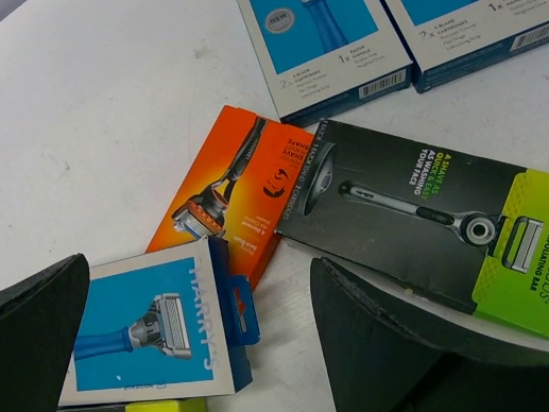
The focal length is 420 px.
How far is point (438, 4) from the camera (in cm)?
33.2
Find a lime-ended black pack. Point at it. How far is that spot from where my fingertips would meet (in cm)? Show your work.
Where the fingertips would meet: at (200, 263), depth ≈ 14.9 cm
Lime-ended black pack: at (458, 225), depth ≈ 26.6 cm
Ahead = object depth - fingertip depth = 26.6 - 14.9 = 11.7 cm
Right of the fingertips ≈ 16.1 cm
Down from the fingertips ≈ -1.0 cm
Straight-line distance = √(ahead² + right² + down²) = √(11.7² + 16.1² + (-1.0)²) = 19.9 cm
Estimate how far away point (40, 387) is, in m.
0.108
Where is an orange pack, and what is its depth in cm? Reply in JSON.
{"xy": [232, 196], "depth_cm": 36.0}
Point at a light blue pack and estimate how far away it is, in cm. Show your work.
Position in the image: (168, 326)
Edge pixels: (151, 252), (161, 399)
Span in the image = √((161 - 151)² + (399 - 252)²) = 147 px
True span ≈ 11.0 cm
Depth = focal length × true span / span in the image = 420 × 11.0 / 147 = 31.4 cm
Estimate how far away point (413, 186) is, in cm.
28.1
